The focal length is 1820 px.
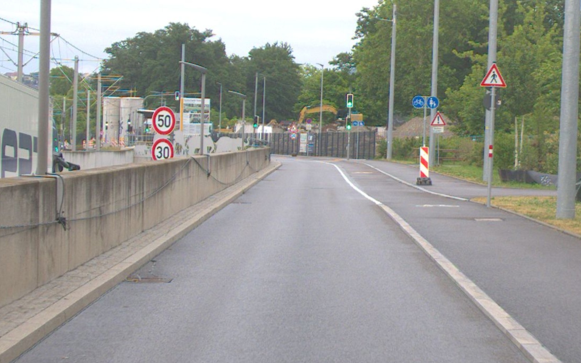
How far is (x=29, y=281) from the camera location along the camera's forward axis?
15104 millimetres

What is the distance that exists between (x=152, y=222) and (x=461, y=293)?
27.6 feet

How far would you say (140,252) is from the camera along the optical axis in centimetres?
2178

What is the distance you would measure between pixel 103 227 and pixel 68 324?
5.80 meters

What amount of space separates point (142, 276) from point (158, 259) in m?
2.09

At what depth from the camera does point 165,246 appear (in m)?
23.3

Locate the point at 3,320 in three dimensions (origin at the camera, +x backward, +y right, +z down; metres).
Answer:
(-13.64, -2.14, 1.03)

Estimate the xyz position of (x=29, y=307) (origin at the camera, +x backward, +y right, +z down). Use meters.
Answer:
(-14.73, -2.10, 1.01)

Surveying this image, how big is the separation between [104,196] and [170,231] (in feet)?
22.4

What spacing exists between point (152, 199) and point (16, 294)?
10980 mm

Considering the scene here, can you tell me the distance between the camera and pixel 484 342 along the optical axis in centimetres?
1379

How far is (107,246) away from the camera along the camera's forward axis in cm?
2045

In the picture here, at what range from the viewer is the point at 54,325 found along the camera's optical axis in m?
13.6

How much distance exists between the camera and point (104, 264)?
64.8 ft

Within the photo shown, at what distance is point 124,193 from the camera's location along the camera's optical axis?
871 inches

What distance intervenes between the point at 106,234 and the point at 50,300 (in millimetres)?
4947

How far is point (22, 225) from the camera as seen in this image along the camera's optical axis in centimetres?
1497

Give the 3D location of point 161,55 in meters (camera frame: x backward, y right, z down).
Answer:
(-37.15, -2.62, -2.56)
